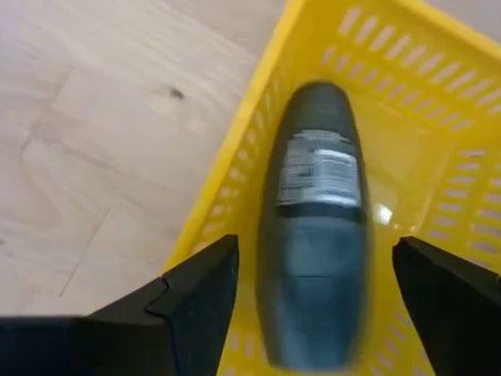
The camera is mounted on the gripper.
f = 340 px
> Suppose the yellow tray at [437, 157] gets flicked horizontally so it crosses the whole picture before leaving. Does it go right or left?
Left
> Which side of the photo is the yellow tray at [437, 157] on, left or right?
Right
